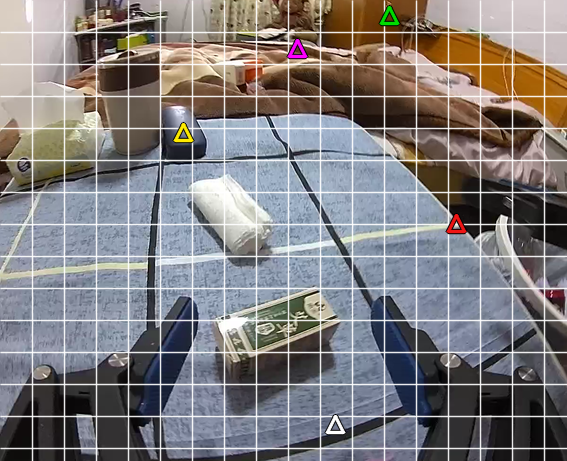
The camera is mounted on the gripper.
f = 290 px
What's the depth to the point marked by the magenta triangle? 1.478 m
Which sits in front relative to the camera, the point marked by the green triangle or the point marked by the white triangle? The point marked by the white triangle
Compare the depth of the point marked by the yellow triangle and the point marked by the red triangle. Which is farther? The point marked by the yellow triangle
